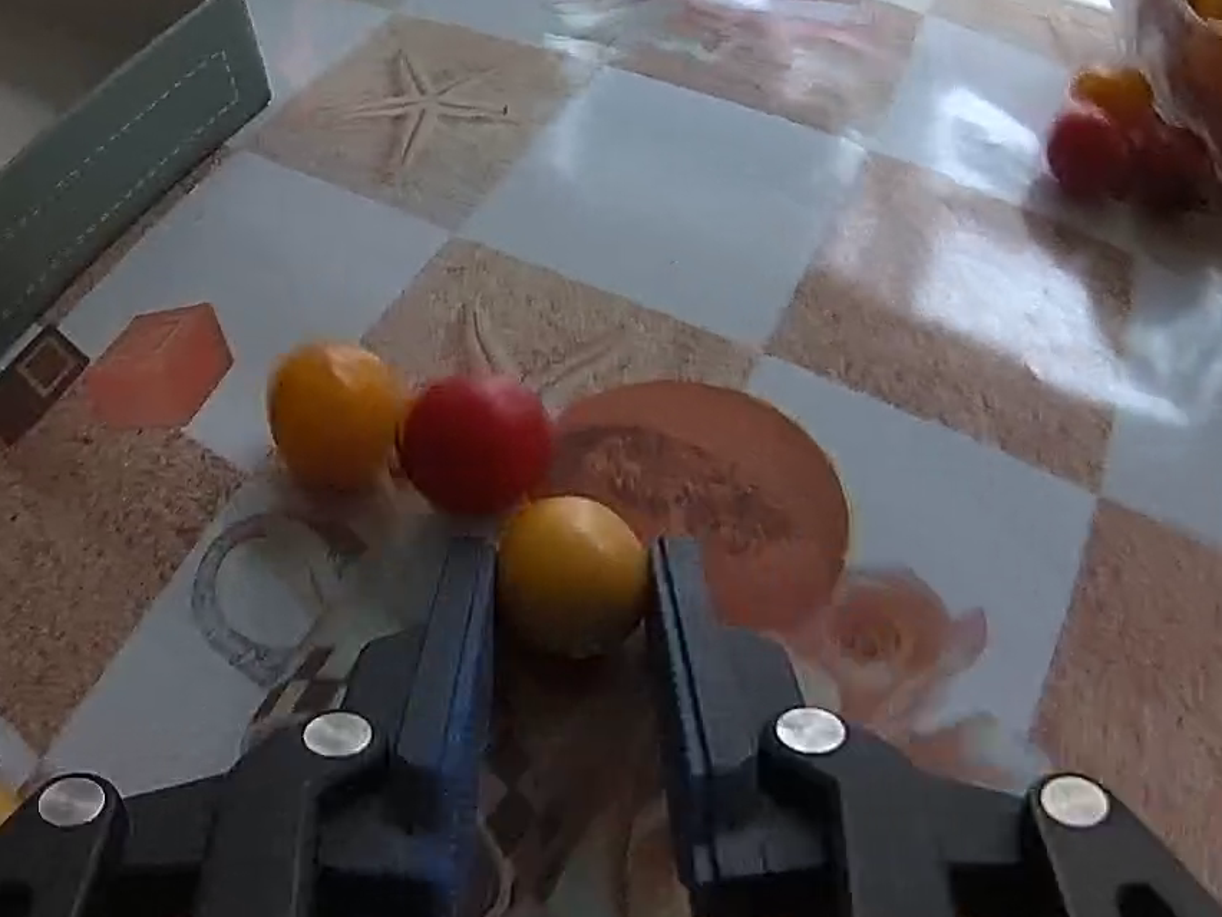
Does the red tomato located at 472,444 measure less than 0.041 meters from side to side?
(1) No
(2) Yes
(2)
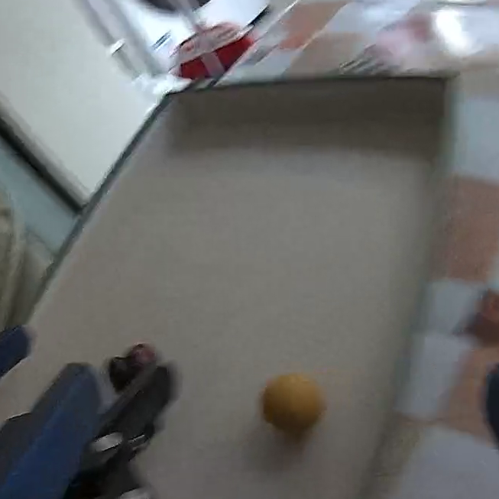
Does the yellow-brown round fruit located at 292,401 measure less than 0.055 meters from side to side?
(1) No
(2) Yes
(2)
